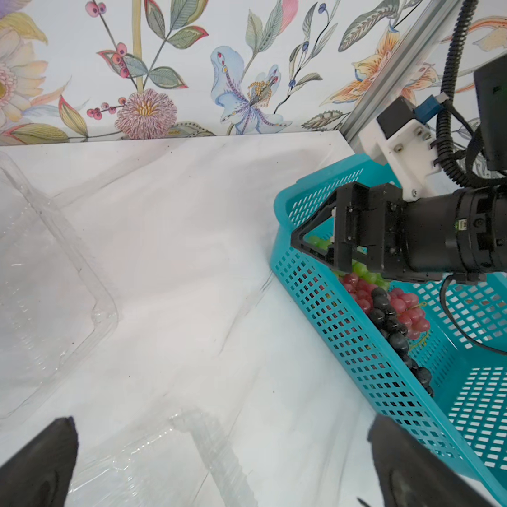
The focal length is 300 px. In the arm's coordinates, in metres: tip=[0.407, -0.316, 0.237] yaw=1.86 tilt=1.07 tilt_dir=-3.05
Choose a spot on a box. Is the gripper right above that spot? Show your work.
Box: at (152, 478)
Where the gripper would land: (143, 460)
Offset right in the image ≈ 0.009 m
Offset up in the image ≈ -0.012 m
Image right, in the arm's axes = (cos(yaw), sin(yaw)) = (cos(1.86), sin(1.86)) = (-0.285, 0.958)
Image up, in the arm's axes = (-sin(yaw), cos(yaw)) = (-0.958, -0.285)
Move = offset right × image right + offset up × image up = 0.009 × (-0.285, 0.958) + (-0.012) × (-0.958, -0.285) = (0.009, 0.012) m
Goal = tip + move = (0.407, -0.316) + (0.009, 0.012) = (0.416, -0.304) m
Distance to move = √(0.009² + 0.012²) = 0.015 m
Lined up (within 0.02 m)? 0.015 < 0.02, so yes
